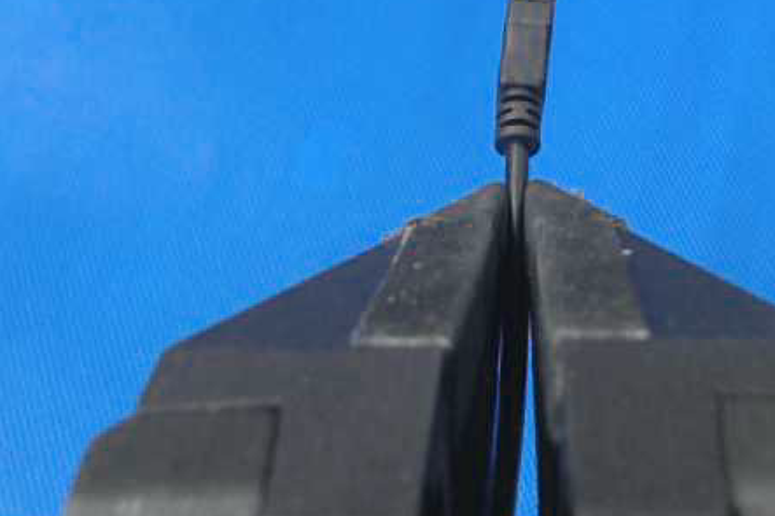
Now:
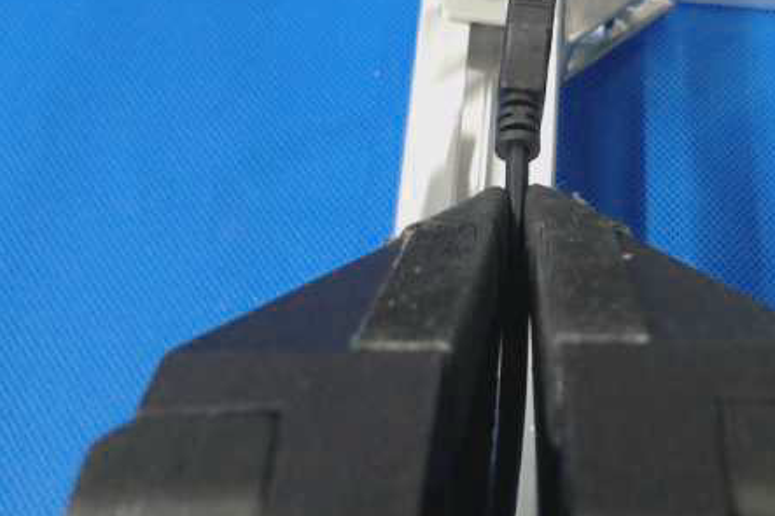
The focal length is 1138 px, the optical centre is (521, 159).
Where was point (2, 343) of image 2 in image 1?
[657, 175]
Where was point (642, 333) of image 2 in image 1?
on the gripper
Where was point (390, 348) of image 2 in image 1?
on the gripper
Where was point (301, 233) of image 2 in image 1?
out of view
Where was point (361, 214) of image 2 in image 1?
out of view
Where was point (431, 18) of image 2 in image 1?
out of view
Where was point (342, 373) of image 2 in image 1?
on the gripper
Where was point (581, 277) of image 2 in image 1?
on the gripper
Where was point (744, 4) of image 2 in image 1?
out of view
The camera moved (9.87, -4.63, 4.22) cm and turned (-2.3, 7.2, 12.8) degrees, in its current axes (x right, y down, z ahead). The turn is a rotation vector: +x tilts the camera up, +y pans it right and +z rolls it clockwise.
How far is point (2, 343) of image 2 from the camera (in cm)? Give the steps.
In image 1: (657, 175)
Lens distortion: small
With the camera's turn undone = (657, 175) rotated by (2.3, -7.2, -12.8) degrees = (510, 115)
Parallax in x = 510 - 2 = 508 px
Pixels from centre = 510 - 521 = -11 px
Depth = (focal length * move right - pixels from centre * move ahead) / parallax = (1138 * 9.87 - (-11) * 4.22) / 508 = (11232.06 - (-46.42)) / 508 = 11278.48 / 508 = 22.2 cm
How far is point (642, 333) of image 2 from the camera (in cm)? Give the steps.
In image 1: it moves with the camera, so can't triangulate
Depth by eye ≈ 9.6 cm
